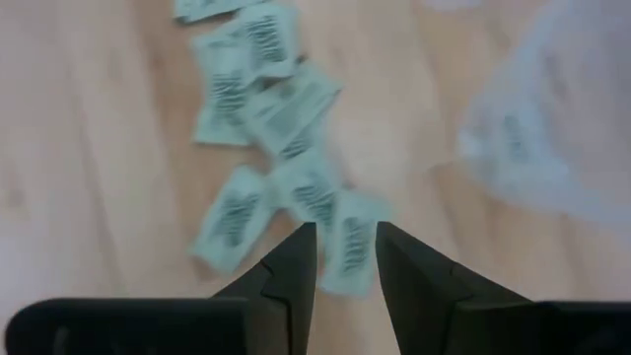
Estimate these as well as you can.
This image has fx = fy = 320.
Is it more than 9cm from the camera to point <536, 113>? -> yes
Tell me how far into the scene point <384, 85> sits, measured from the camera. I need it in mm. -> 212mm
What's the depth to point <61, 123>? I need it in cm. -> 19.9cm
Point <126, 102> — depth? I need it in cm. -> 20.3cm
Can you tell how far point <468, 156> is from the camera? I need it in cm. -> 20.8cm
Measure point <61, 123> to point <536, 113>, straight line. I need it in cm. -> 30.6cm
